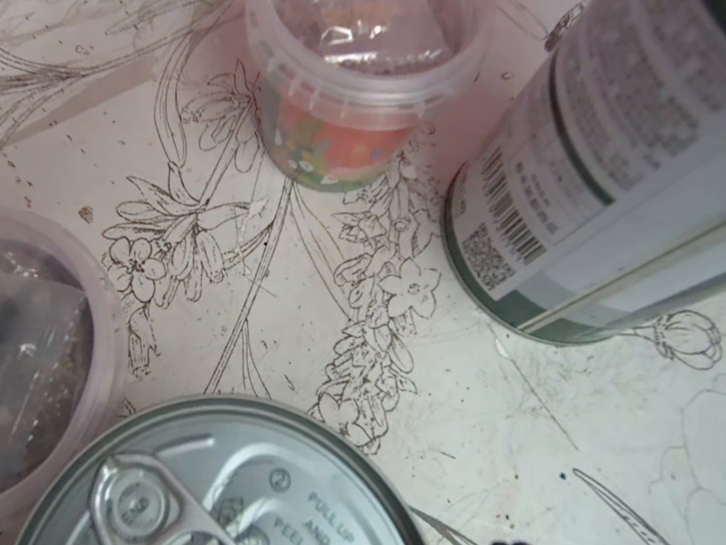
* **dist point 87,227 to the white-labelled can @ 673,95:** 6.5in
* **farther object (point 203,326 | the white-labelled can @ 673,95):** point 203,326
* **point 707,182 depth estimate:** 4.8in
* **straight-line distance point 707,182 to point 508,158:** 2.1in
